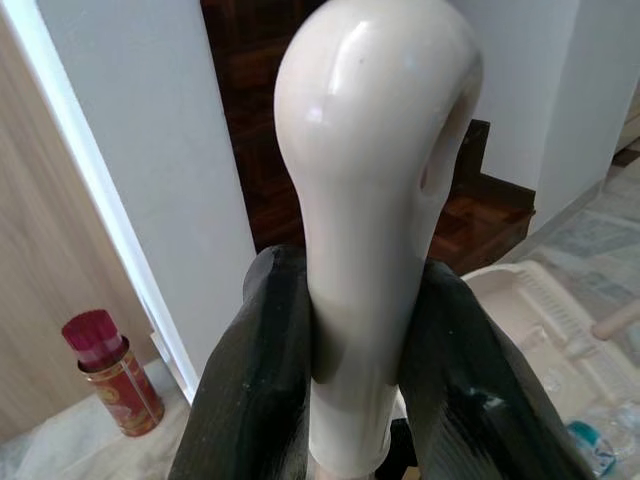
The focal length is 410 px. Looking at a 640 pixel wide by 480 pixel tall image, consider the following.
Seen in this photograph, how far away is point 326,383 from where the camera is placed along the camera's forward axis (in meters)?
0.084

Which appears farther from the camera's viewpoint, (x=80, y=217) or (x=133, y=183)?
(x=80, y=217)

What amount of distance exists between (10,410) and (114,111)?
0.894m

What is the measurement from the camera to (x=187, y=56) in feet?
1.408

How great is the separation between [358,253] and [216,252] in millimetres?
516

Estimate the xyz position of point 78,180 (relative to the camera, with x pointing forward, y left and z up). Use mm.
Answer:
(826, 505, 118)

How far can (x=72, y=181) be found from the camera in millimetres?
822

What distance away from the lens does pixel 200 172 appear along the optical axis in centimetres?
49.2

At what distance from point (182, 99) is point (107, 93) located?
74 millimetres

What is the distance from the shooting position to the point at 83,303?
931 millimetres

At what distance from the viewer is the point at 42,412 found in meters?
0.979

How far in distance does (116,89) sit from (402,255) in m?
0.430

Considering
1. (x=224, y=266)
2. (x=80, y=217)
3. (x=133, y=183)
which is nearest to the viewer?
(x=133, y=183)

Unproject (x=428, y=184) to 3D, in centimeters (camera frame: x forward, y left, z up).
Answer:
(6.1, -1.6, 0.8)

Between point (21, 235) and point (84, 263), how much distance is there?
0.428 ft

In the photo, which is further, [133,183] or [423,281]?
[133,183]

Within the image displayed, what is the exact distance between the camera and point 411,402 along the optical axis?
0.072 meters

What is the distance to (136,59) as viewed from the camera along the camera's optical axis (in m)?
0.402

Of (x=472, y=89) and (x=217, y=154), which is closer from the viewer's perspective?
(x=472, y=89)

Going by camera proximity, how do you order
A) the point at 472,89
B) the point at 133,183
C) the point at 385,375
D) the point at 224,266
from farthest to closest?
the point at 224,266, the point at 133,183, the point at 385,375, the point at 472,89

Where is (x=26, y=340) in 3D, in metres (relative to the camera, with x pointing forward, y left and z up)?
(0.887, 0.657, -0.224)

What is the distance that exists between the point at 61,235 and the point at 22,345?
268mm

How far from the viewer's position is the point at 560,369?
465 millimetres
